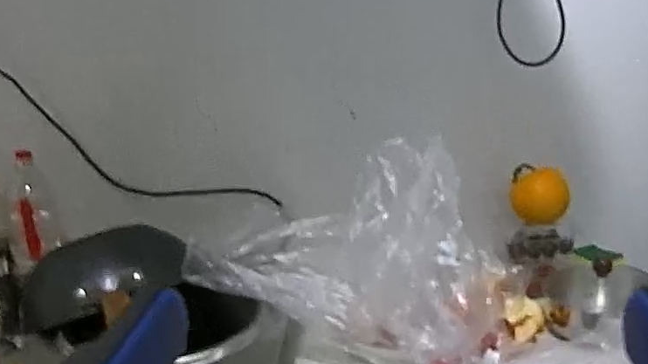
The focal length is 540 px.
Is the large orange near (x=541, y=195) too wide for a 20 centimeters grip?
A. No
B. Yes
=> A
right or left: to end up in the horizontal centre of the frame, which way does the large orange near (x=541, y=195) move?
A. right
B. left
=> B
